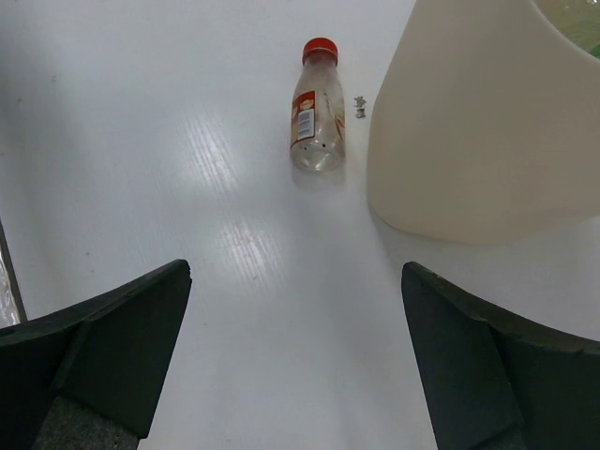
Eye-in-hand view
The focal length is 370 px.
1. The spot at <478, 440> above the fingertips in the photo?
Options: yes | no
no
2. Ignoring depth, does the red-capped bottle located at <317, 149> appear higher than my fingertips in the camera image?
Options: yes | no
yes
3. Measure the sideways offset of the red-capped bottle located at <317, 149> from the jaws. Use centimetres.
right: 1.3 cm
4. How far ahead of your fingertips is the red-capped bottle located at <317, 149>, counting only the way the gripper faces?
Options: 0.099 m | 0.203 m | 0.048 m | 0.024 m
0.203 m
